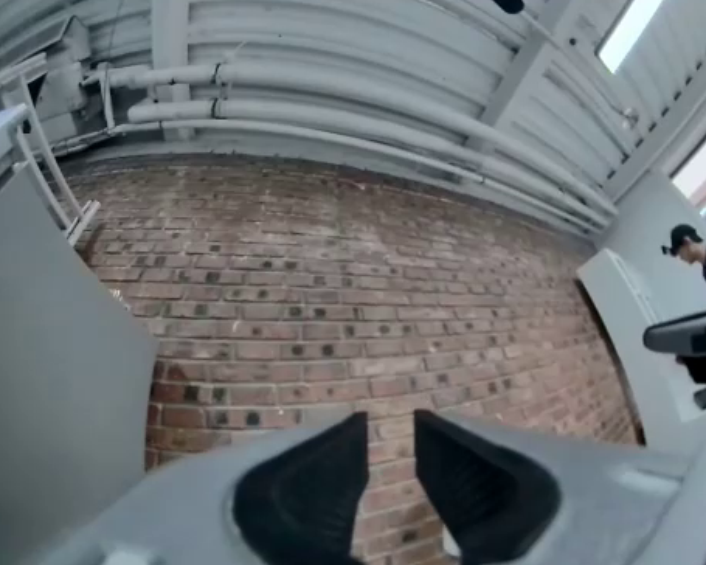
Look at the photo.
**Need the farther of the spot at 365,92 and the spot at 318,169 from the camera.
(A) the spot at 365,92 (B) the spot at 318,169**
(B) the spot at 318,169

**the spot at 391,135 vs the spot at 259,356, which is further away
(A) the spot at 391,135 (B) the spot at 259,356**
(A) the spot at 391,135

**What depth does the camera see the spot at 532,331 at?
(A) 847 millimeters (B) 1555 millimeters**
(A) 847 millimeters

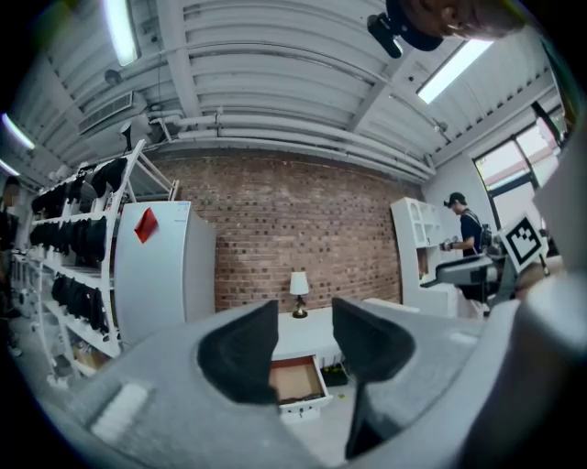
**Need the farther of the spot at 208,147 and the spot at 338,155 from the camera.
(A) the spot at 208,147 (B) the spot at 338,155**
(B) the spot at 338,155

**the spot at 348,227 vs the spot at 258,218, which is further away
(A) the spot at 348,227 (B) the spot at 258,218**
(A) the spot at 348,227

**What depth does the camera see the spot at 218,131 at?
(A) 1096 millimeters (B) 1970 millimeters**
(A) 1096 millimeters

